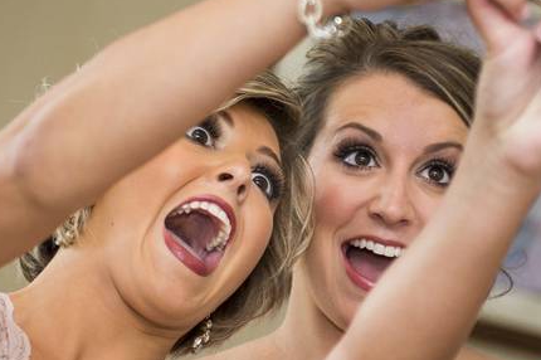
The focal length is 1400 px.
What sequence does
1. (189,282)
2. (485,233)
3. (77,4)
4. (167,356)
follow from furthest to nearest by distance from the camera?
(77,4) > (167,356) > (189,282) > (485,233)

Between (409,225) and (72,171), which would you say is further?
(409,225)

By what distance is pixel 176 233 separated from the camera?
1751mm

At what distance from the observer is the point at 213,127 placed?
5.72ft

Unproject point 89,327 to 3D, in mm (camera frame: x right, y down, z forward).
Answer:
(-214, 175, 1652)

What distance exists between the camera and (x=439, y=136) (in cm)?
200

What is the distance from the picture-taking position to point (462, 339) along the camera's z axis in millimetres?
1207

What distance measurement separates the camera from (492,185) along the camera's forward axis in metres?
1.16

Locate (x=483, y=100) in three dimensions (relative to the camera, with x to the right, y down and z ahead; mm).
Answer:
(177, -66, 1163)

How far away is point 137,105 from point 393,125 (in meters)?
0.89

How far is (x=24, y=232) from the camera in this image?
4.10 feet

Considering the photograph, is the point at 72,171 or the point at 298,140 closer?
the point at 72,171

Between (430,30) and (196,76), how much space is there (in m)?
1.10

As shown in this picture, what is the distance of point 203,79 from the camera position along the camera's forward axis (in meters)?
1.16

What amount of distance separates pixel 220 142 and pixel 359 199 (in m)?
0.31

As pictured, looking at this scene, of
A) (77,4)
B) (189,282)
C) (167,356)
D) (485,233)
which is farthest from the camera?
(77,4)

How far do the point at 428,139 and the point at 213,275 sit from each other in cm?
49

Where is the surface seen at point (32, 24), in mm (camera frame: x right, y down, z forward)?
(-683, -445, 4004)

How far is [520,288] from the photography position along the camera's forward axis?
12.4ft

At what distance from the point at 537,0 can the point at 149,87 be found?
1.07 ft

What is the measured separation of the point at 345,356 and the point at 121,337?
1.61ft

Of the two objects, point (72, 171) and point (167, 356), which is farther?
point (167, 356)

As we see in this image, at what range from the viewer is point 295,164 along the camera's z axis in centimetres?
188
